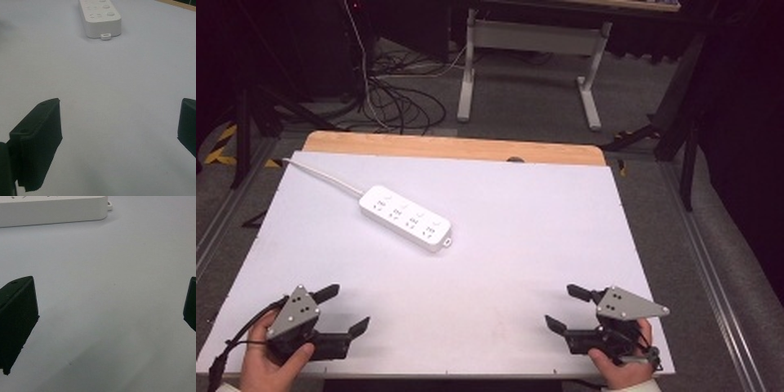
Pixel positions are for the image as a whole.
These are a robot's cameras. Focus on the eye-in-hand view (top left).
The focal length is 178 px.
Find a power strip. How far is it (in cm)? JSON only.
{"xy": [99, 15], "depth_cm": 33.2}
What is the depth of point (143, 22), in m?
0.38
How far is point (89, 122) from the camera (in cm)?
19.5
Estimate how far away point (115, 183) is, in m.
0.15
